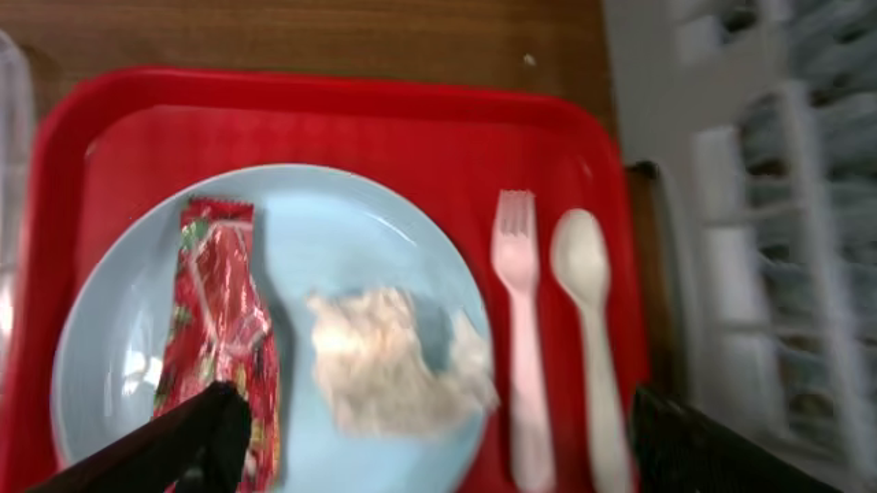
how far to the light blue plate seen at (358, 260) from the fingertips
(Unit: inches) About 5.6 in.
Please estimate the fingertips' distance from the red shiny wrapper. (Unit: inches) The red shiny wrapper is 5.6 in away.
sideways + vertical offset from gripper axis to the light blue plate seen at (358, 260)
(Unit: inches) Go 1.6 in to the left and 1.4 in down.
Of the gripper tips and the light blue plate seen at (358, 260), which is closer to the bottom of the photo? The gripper tips are nearer the bottom of the photo than the light blue plate seen at (358, 260).
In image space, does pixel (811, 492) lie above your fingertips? No.
